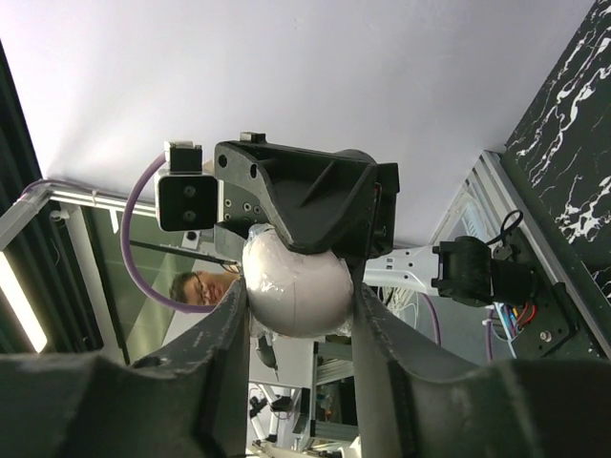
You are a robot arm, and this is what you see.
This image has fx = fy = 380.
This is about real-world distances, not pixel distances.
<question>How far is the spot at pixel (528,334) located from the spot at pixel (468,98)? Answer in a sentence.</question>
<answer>The distance of the spot at pixel (528,334) from the spot at pixel (468,98) is about 41.1 centimeters.</answer>
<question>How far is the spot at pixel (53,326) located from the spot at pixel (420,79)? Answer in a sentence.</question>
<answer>The distance of the spot at pixel (53,326) from the spot at pixel (420,79) is about 339.5 centimeters.</answer>
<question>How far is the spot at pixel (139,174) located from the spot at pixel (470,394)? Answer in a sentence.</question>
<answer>The distance of the spot at pixel (139,174) from the spot at pixel (470,394) is about 88.7 centimeters.</answer>
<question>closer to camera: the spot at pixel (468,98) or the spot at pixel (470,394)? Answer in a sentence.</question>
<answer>Looking at the spot at pixel (468,98) and the spot at pixel (470,394), the camera sits closer to the spot at pixel (470,394).</answer>
